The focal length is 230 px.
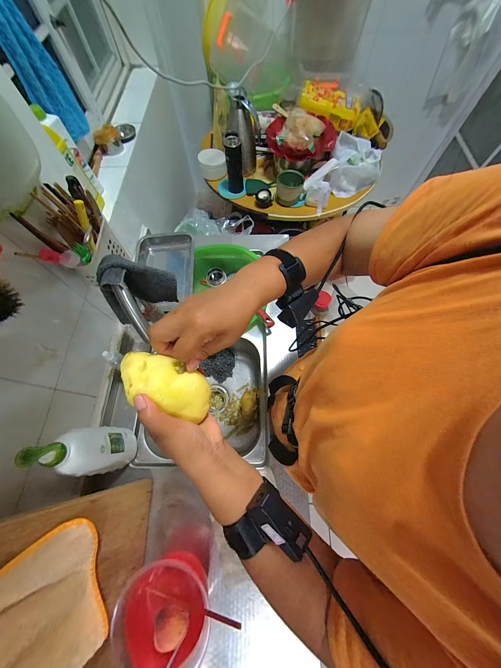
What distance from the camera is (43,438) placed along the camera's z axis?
486 mm

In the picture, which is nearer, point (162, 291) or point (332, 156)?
point (162, 291)

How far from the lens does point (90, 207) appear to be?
1.616 ft

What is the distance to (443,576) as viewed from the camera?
151mm

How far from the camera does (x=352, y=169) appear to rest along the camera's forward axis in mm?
848

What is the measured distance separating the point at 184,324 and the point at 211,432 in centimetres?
14.0

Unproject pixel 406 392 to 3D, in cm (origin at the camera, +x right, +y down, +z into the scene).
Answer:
(13.4, 5.0, 20.0)

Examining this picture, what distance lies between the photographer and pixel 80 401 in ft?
1.869

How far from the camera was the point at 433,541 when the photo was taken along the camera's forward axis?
160mm

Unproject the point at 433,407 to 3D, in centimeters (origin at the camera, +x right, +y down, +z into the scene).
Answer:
(13.9, 5.6, 17.7)

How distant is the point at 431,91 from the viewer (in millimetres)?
1043

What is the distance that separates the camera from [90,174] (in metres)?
0.629

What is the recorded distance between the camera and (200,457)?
25.9 centimetres

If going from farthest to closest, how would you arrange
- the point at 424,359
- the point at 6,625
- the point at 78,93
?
the point at 78,93, the point at 6,625, the point at 424,359

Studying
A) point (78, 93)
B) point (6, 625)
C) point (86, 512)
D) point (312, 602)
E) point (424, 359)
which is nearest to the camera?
point (424, 359)

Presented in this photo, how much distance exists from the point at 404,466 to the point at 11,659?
49.4 cm

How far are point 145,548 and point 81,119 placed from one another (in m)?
1.063

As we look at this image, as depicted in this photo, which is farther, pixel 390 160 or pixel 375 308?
pixel 390 160

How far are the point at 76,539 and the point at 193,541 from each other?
0.944 ft

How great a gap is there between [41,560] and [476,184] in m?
0.677

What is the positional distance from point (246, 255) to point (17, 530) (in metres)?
0.839

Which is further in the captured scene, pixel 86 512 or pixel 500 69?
pixel 500 69

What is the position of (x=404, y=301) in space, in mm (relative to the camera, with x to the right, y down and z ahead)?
(153, -32, 231)
